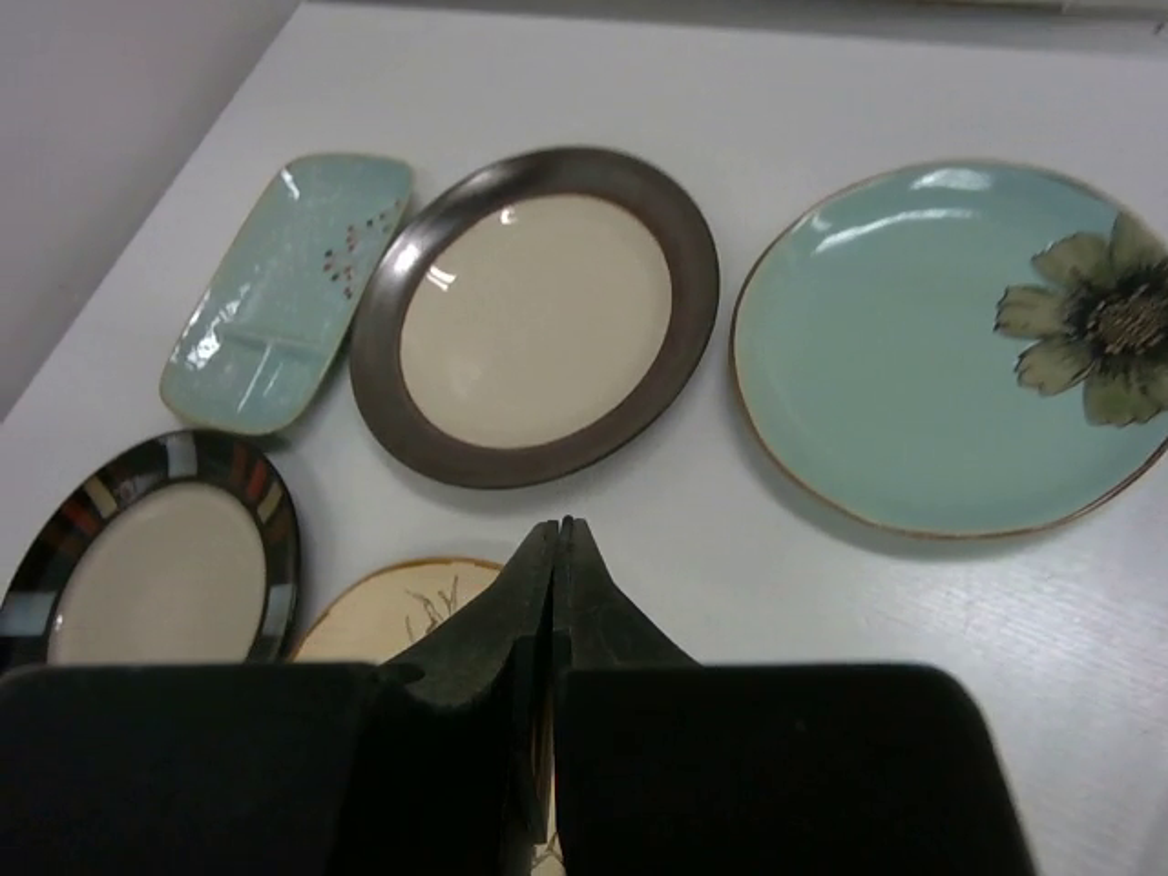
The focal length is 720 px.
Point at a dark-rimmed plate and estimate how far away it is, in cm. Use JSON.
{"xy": [614, 177], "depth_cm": 43.4}
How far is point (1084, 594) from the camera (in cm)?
29.6
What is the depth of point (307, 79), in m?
0.610
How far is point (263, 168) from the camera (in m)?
0.578
